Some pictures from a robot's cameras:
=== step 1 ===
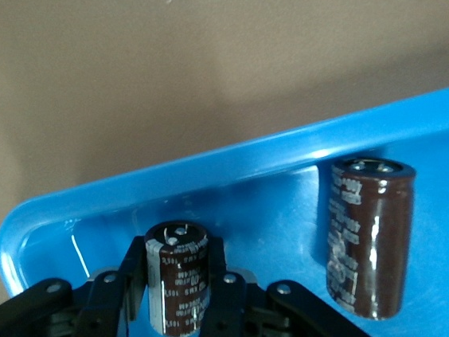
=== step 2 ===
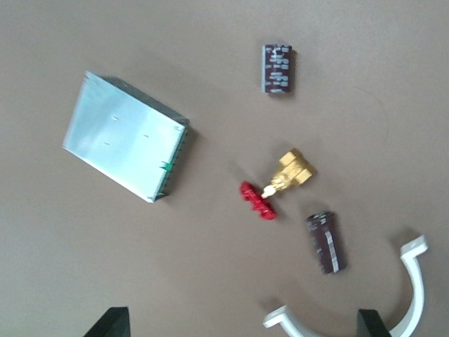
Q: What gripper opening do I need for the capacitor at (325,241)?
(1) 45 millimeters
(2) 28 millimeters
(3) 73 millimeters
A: 2
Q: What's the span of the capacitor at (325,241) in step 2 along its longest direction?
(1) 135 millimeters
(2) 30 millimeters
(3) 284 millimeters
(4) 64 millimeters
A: 4
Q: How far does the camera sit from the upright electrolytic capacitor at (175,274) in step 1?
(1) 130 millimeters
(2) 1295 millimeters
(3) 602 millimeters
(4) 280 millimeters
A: 1
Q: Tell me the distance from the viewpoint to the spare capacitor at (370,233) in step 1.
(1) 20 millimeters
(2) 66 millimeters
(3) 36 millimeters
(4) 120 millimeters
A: 4
